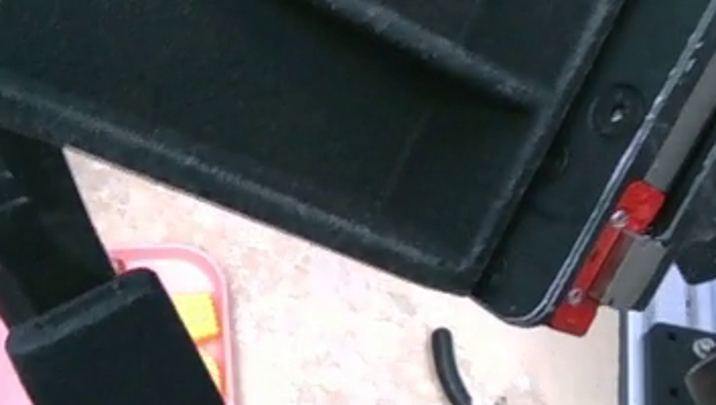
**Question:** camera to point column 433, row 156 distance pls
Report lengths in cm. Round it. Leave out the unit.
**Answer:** 10

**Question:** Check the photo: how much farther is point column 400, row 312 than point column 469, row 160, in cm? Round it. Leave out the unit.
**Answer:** 46

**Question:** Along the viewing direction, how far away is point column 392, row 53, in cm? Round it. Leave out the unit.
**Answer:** 10

